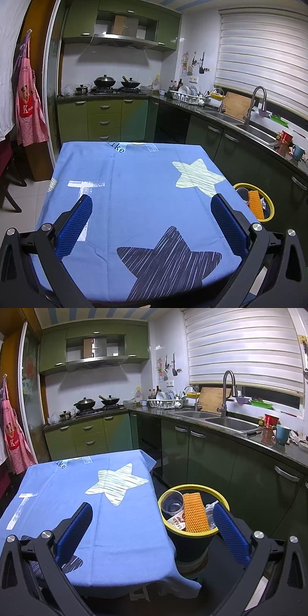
the blue star-print cloth at <141, 189> camera depth: 40.8 centimeters
the pink apron at <29, 111> camera depth: 80.5 centimeters
point <195, 212> camera depth: 35.4 centimeters
point <132, 197> camera depth: 37.7 centimeters
point <219, 128> camera depth: 105.3 centimeters
